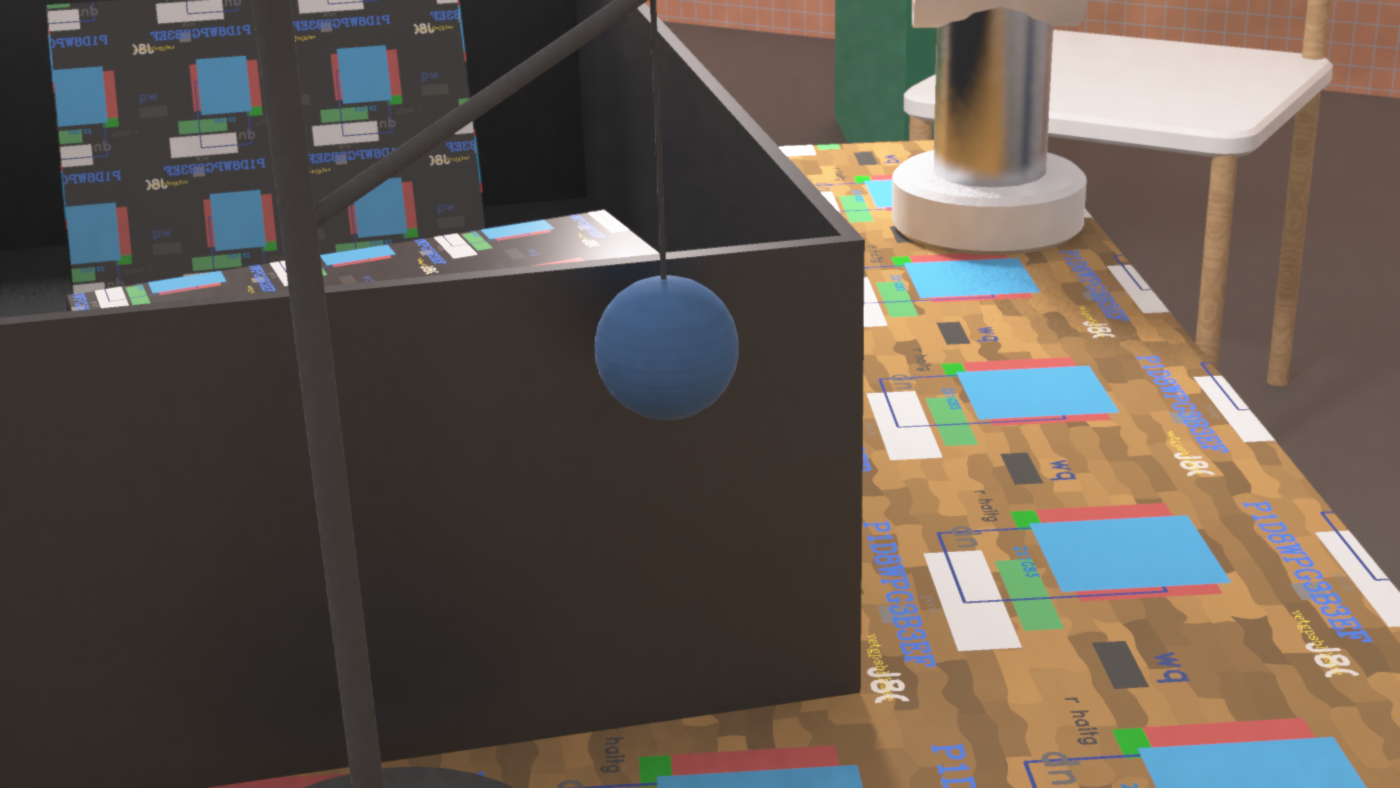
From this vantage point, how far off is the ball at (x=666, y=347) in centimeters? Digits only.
51.8
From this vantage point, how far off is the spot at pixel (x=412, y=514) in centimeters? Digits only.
58.1
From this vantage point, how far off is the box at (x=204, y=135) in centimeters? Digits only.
92.7
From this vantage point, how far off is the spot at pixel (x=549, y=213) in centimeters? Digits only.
114.8
